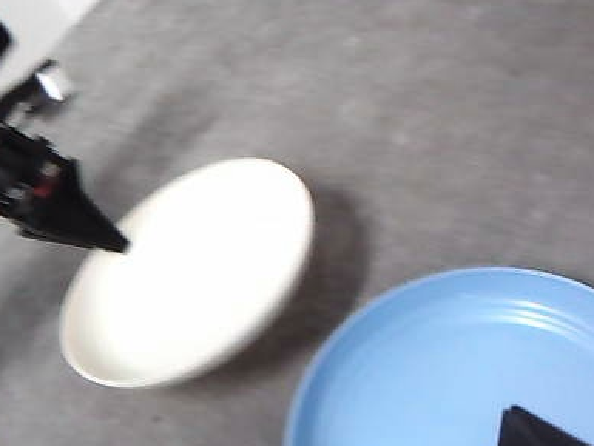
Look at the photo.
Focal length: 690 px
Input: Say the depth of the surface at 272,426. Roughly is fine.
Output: 42 cm
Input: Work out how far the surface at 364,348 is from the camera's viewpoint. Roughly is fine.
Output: 41 cm
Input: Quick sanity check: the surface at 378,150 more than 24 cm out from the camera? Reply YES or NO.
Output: YES
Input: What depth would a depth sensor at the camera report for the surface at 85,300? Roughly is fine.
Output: 51 cm
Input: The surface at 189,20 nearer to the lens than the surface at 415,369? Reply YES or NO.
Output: NO
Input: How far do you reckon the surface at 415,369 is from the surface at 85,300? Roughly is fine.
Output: 25 cm
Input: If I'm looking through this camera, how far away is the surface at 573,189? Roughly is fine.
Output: 44 cm
